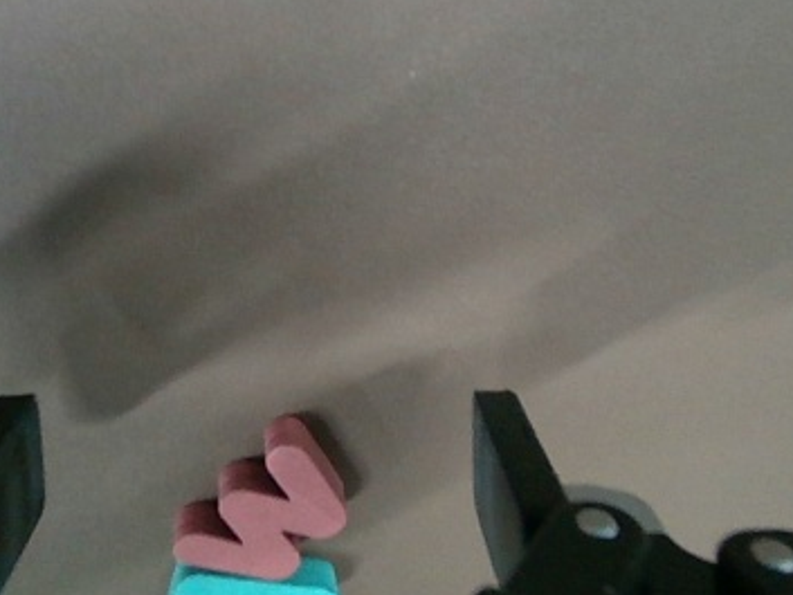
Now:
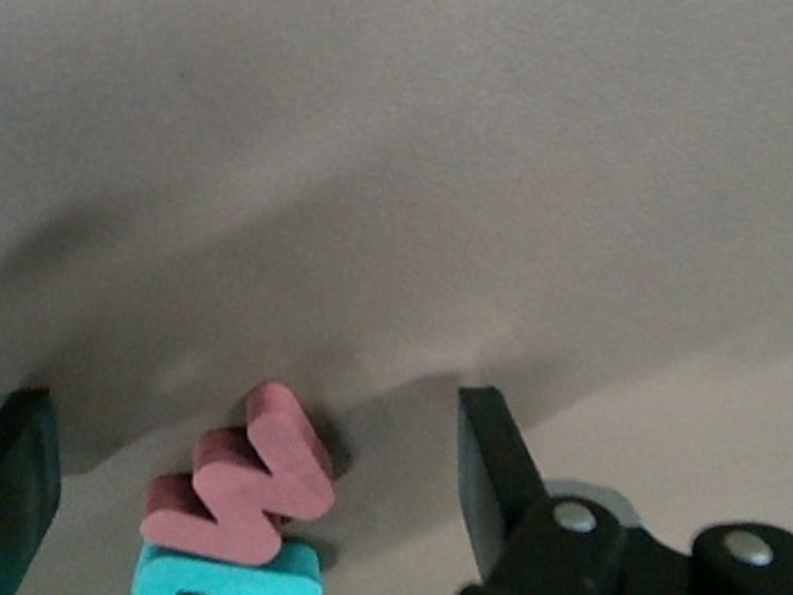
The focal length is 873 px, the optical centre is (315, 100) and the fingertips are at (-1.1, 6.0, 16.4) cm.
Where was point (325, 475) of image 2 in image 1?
[337, 498]
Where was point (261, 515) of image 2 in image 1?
[281, 535]
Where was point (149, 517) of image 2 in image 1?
[181, 540]
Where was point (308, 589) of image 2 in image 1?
out of view
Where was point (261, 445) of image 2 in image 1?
[279, 474]
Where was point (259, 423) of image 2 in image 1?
[276, 454]
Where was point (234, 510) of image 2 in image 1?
[257, 532]
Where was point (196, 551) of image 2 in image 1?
[224, 569]
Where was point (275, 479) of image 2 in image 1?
[292, 504]
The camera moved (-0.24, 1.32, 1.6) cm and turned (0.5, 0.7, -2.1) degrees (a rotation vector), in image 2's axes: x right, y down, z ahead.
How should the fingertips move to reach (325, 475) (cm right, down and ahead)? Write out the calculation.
Same point in image 1: (337, 498)
Lens distortion: small
Without the rotation = (337, 498) rotated by (-0.5, -0.7, 2.1) degrees = (312, 508)
Disparity in y = 508 − 475 = 33 px
Pixels from centre = 508 − 100 = 408 px
Depth = (focal length × move down − pixels from centre × move ahead) / disparity = (873 × 1.32 − 408 × 1.6) / 33 = (1152.36 − 652.8) / 33 = 499.56 / 33 = 15.1 cm
Right of the camera = (x − centre x) × depth / focal length = (325 − 315) × 15.1 / 873 = 0.2 cm
Down from the camera = (y − centre y) × depth / focal length = (475 − 100) × 15.1 / 873 = 6.5 cm
Offset = (right, down, depth) − fingertips = (0.2, 6.5, 15.1) − (-1.1, 6.0, 16.4) = (1.3, 0.5, -1.3) cm
Between the fingers? yes
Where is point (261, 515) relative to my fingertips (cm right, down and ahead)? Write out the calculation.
Same point in image 1: (281, 535)
Lens distortion: small
Without the rotation = (281, 535) rotated by (-0.5, -0.7, 2.1) degrees = (254, 543)
Disparity in y = 543 − 515 = 28 px
Pixels from centre = 543 − 100 = 443 px
Depth = (focal length × move down − pixels from centre × move ahead) / disparity = (873 × 1.32 − 443 × 1.6) / 28 = (1152.36 − 708.8) / 28 = 443.56 / 28 = 15.8 cm
Right of the camera = (x − centre x) × depth / focal length = (261 − 315) × 15.8 / 873 = -1.0 cm
Down from the camera = (y − centre y) × depth / focal length = (515 − 100) × 15.8 / 873 = 7.5 cm
Offset = (right, down, depth) − fingertips = (-1.0, 7.5, 15.8) − (-1.1, 6.0, 16.4) = (0.1, 1.5, -0.6) cm
Between the fingers? maybe
